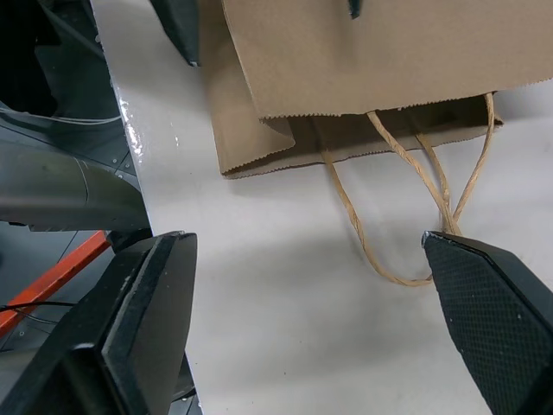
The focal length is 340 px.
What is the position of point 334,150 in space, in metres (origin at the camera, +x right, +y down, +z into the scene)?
(0.035, -0.035, 0.209)

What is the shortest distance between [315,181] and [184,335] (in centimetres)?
13.7

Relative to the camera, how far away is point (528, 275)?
0.071 meters

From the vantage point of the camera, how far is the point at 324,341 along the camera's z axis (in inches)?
6.64

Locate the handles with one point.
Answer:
(424, 177)

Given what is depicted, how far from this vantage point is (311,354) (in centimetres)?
16.6

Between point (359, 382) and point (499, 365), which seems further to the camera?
point (359, 382)

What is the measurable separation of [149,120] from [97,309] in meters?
0.177

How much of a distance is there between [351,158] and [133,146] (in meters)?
0.132

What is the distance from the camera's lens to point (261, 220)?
0.190m

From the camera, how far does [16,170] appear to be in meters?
0.341

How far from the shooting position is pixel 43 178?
1.217 feet

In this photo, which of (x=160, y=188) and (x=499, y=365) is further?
(x=160, y=188)

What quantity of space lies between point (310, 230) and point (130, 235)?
0.486m

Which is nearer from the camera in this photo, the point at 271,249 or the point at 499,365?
the point at 499,365

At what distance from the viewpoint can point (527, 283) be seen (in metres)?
0.068

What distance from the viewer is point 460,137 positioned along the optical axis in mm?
223

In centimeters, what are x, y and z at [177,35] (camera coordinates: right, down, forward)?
(-4.0, -7.0, 13.6)
